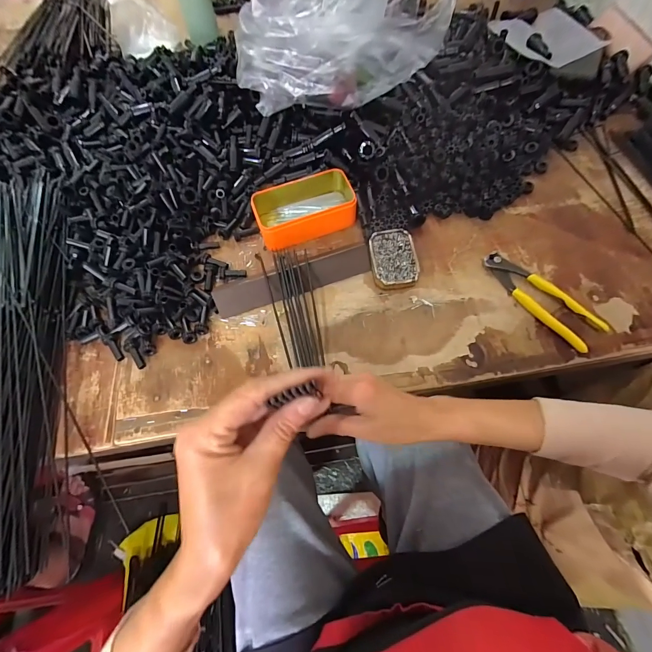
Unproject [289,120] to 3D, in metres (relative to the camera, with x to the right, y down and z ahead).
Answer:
(-0.061, -0.347, 0.583)

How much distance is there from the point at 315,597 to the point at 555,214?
0.61 meters

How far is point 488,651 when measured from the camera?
0.751 feet

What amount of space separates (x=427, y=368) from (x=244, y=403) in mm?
282

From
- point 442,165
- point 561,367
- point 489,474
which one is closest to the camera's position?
point 561,367

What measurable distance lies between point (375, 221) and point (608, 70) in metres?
0.47

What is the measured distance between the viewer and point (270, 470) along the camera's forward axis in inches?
8.39

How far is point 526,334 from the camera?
1.425ft

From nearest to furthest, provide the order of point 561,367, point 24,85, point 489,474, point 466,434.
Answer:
point 466,434, point 561,367, point 24,85, point 489,474

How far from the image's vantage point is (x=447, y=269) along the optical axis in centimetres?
48.1

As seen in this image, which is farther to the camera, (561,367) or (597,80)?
(597,80)

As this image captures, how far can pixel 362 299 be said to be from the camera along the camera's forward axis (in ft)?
1.54

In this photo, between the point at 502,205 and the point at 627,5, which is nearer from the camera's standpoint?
the point at 502,205

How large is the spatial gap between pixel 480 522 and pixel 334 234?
1.435 feet

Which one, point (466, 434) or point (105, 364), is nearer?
point (466, 434)

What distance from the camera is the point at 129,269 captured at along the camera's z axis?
18.42 inches

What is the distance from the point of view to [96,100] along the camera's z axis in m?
0.63

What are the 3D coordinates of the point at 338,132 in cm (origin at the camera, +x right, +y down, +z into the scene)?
(1.9, -30.3, 53.9)

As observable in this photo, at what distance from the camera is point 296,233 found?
50.4 centimetres

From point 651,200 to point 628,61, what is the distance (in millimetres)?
264

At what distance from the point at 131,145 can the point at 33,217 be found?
0.579ft

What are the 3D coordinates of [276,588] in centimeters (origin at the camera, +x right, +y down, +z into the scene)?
(-6.0, 31.7, 41.7)

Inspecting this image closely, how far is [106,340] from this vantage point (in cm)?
45.2
